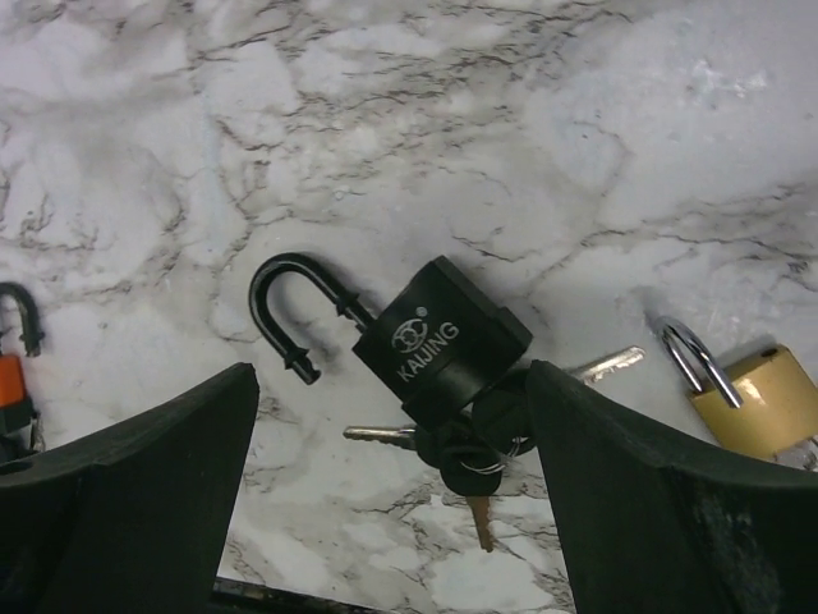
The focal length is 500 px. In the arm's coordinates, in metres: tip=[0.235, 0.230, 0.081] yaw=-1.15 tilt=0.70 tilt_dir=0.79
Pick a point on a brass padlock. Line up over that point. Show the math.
Brass padlock: at (757, 403)
Where the gripper would land: (426, 339)
Gap right in the image: about 0.116 m
Gap up in the image: about -0.020 m
Image right, in the arm's axes = (cos(yaw), sin(yaw)) = (cos(-1.15), sin(-1.15)) = (0.408, -0.913)
Image up, in the arm's axes = (-sin(yaw), cos(yaw)) = (0.913, 0.408)
Move = gap right * image right + gap up * image up = 0.116 * (0.408, -0.913) + (-0.020) * (0.913, 0.408) = (0.029, -0.114) m
Goal = tip + move = (0.235, 0.230) + (0.029, -0.114) = (0.264, 0.116) m
Length of the move = sqrt(0.029^2 + (-0.114)^2) = 0.118 m
Lined up before moving (within 0.02 m)? 0.118 >= 0.02, so no
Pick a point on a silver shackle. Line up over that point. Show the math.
Silver shackle: at (669, 329)
Where the gripper would land: (426, 339)
Gap right in the image: about 0.086 m
Gap up in the image: about 0.003 m
Image right, in the arm's axes = (cos(yaw), sin(yaw)) = (cos(-1.15), sin(-1.15)) = (0.408, -0.913)
Image up, in the arm's axes = (-sin(yaw), cos(yaw)) = (0.913, 0.408)
Move = gap right * image right + gap up * image up = 0.086 * (0.408, -0.913) + 0.003 * (0.913, 0.408) = (0.038, -0.077) m
Goal = tip + move = (0.235, 0.230) + (0.038, -0.077) = (0.273, 0.153) m
Length of the move = sqrt(0.038^2 + (-0.077)^2) = 0.086 m
Lined up before moving (within 0.02 m)? 0.086 >= 0.02, so no
